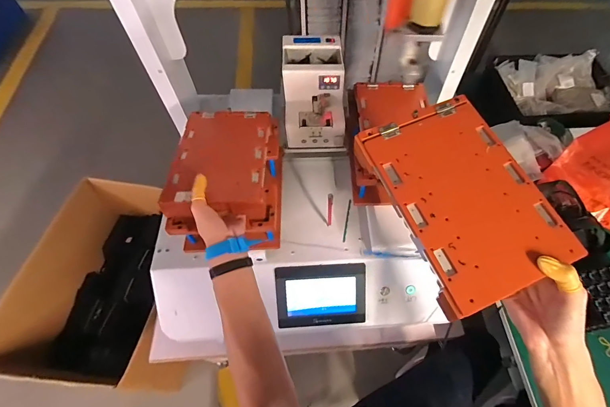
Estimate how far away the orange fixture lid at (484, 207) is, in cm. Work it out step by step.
Edges: (418, 110), (521, 290)
Actual size ≈ 24.8 cm
Apparent size = sqrt((521 - 418)^2 + (290 - 110)^2) = 207 px
Focal length ≈ 320 px
Distance = focal length * actual size / apparent size = 320 * 24.8 / 207 = 38.3 cm
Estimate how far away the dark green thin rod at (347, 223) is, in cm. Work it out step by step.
Edges: (350, 199), (343, 242)
Actual size ≈ 10.5 cm
Apparent size = sqrt((350 - 343)^2 + (242 - 199)^2) = 44 px
Distance = focal length * actual size / apparent size = 320 * 10.5 / 44 = 76.4 cm
